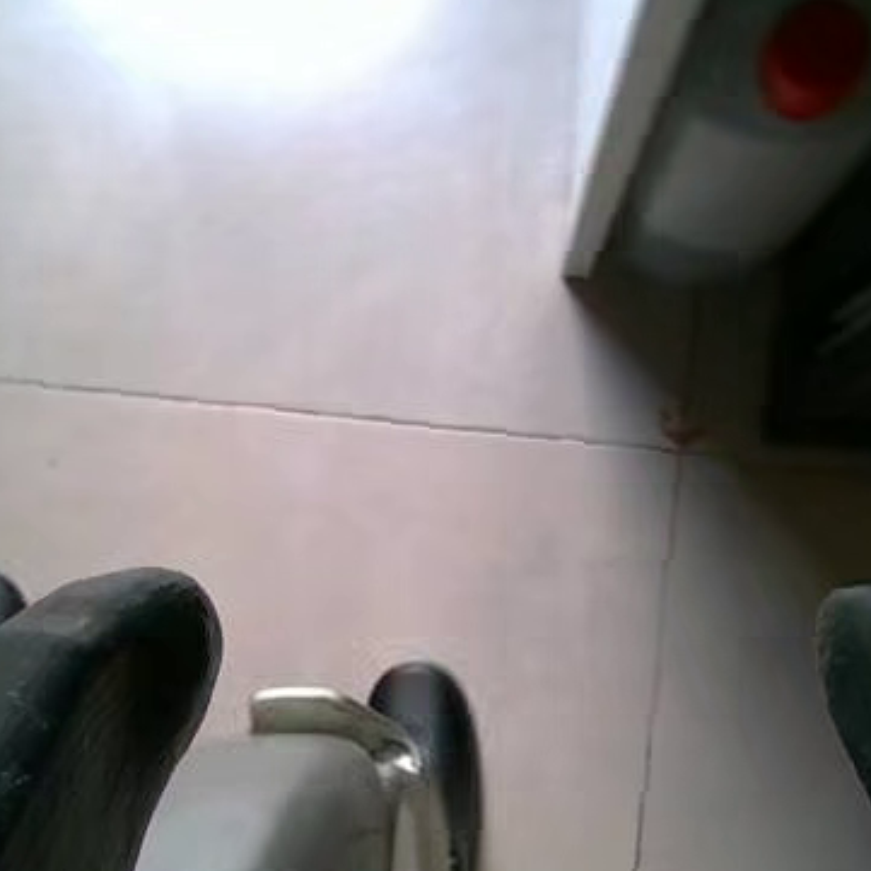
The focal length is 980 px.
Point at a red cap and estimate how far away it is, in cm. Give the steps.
Position in the image: (778, 88)
Edge pixels: (758, 60), (869, 60)
Size in the image = 869 - 758 = 111 px
Physical size ≈ 4.1 cm
Distance = focal length * physical size / size in the image = 980 * 4.1 / 111 = 36.2 cm
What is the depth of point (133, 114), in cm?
66.2
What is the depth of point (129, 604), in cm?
8.8
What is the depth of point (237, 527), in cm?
64.6
